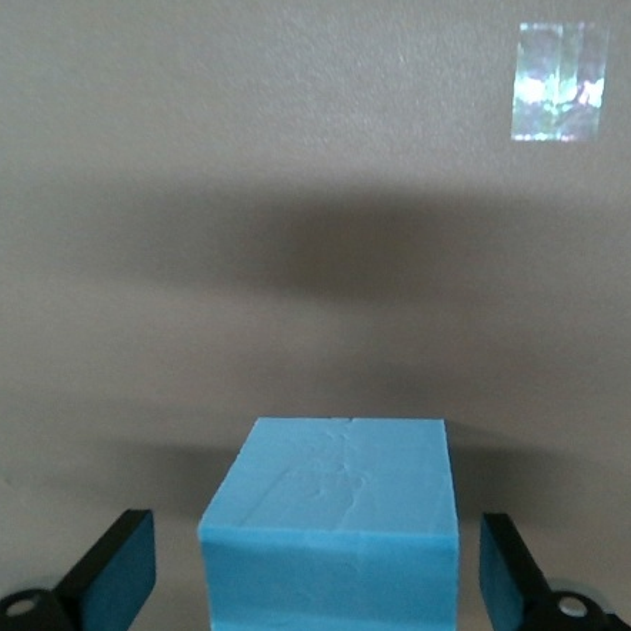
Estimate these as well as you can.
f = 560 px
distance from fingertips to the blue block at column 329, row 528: 3 cm
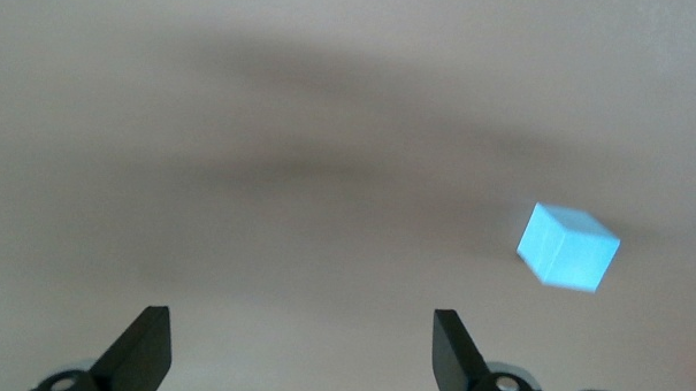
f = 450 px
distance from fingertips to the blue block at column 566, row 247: 37 cm
